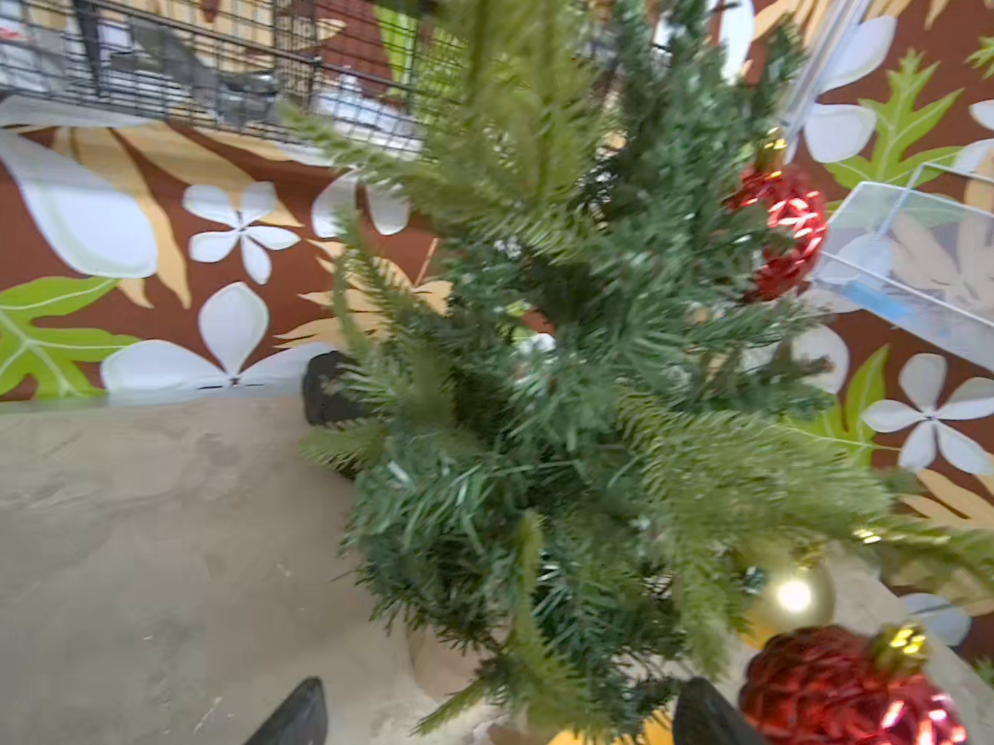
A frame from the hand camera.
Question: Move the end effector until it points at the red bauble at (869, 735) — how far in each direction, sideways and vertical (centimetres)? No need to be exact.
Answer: right 10 and down 4

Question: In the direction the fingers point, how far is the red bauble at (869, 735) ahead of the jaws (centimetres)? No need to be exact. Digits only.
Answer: 2

